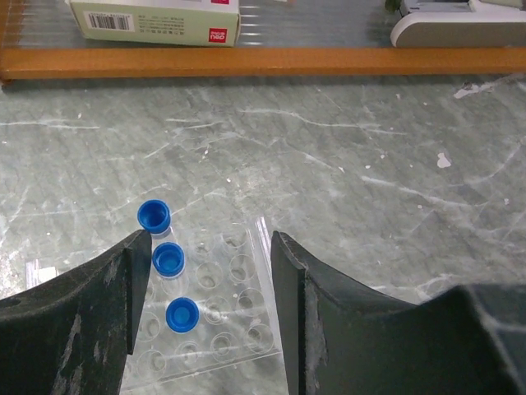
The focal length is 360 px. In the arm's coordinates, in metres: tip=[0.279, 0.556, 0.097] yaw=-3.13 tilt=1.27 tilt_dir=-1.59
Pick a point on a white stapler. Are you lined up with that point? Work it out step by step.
White stapler: at (441, 24)
Where the gripper would land if lowered straight down: (204, 276)
Error right in the picture ≈ 0.170 m
Error up in the picture ≈ 0.177 m
Picture right, in the arm's axes = (cos(yaw), sin(yaw)) = (cos(-3.13), sin(-3.13)) = (-1.000, -0.012)
Picture up, in the arm's axes = (-sin(yaw), cos(yaw)) = (0.012, -1.000)
Move = error right × picture right + error up × picture up = 0.170 × (-1.000, -0.012) + 0.177 × (0.012, -1.000) = (-0.168, -0.179) m
Goal = tip + move = (0.279, 0.556) + (-0.168, -0.179) = (0.111, 0.377) m
Distance to move = √((-0.168)² + (-0.179)²) = 0.245 m
Lined up (within 0.02 m)? 0.245 ≥ 0.02, so no
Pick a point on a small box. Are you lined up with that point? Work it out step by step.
Small box: at (180, 22)
Where the gripper would land if lowered straight down: (204, 276)
Error right in the picture ≈ -0.021 m
Error up in the picture ≈ 0.165 m
Picture right, in the arm's axes = (cos(yaw), sin(yaw)) = (cos(-3.13), sin(-3.13)) = (-1.000, -0.012)
Picture up, in the arm's axes = (-sin(yaw), cos(yaw)) = (0.012, -1.000)
Move = error right × picture right + error up × picture up = -0.021 × (-1.000, -0.012) + 0.165 × (0.012, -1.000) = (0.023, -0.165) m
Goal = tip + move = (0.279, 0.556) + (0.023, -0.165) = (0.302, 0.391) m
Distance to move = √(0.023² + (-0.165)²) = 0.167 m
Lined up (within 0.02 m)? 0.167 ≥ 0.02, so no
